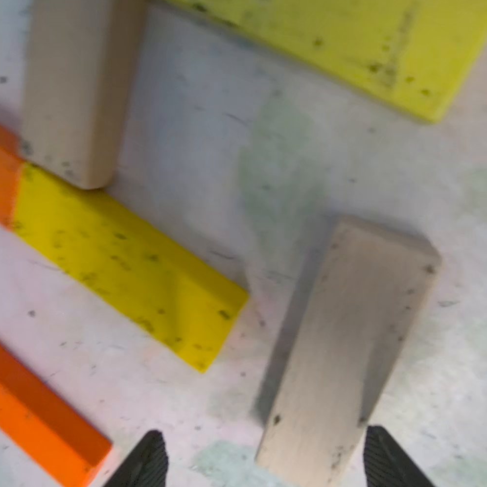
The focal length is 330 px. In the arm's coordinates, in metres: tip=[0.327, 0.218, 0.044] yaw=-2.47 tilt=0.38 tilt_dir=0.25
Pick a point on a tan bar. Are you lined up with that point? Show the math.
Tan bar: at (347, 349)
Spot straight below the gripper: (277, 397)
Gap right in the picture ≈ 0.021 m
Gap up in the picture ≈ 0.022 m
Picture right, in the arm's axes = (cos(yaw), sin(yaw)) = (cos(-2.47), sin(-2.47)) = (-0.783, -0.622)
Picture up, in the arm's axes = (-sin(yaw), cos(yaw)) = (0.622, -0.783)
Move = gap right × picture right + gap up × picture up = 0.021 × (-0.783, -0.622) + 0.022 × (0.622, -0.783) = (-0.003, -0.030) m
New position = tip + move = (0.327, 0.218) + (-0.003, -0.030) = (0.324, 0.188) m
Length of the move = √((-0.003)² + (-0.030)²) = 0.030 m
Lined up (within 0.02 m)? 0.030 ≥ 0.02, so no
